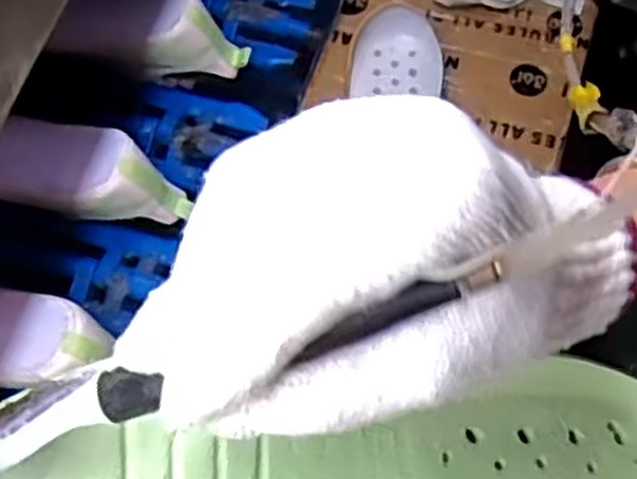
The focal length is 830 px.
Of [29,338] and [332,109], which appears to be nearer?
[332,109]

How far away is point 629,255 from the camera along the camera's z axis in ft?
0.85

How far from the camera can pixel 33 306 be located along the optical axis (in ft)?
2.09

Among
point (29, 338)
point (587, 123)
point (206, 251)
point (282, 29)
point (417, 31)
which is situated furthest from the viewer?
point (282, 29)

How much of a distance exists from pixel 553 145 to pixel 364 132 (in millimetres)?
512

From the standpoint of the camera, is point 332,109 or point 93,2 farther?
point 93,2

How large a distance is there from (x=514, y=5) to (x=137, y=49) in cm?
33.2

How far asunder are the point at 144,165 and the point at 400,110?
466 millimetres

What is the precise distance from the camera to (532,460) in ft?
1.01

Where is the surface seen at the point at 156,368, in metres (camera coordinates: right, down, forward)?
(-0.040, 0.033, 0.221)

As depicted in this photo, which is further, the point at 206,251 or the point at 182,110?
the point at 182,110

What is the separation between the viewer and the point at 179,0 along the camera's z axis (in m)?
0.71

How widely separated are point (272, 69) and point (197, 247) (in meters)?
0.58

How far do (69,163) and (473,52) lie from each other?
35.2cm

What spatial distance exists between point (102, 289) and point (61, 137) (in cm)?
12.7

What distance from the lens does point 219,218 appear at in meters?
0.23

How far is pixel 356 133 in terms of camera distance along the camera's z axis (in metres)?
0.23

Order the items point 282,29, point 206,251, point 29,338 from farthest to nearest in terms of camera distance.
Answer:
1. point 282,29
2. point 29,338
3. point 206,251

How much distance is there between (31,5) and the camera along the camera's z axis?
1.306 feet

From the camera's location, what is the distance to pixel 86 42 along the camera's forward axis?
28.15 inches

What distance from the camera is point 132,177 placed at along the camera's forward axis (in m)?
0.66

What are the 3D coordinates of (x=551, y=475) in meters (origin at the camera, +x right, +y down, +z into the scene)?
(0.088, 0.089, 0.307)

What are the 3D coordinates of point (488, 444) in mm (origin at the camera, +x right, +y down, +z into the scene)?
(64, 77, 306)
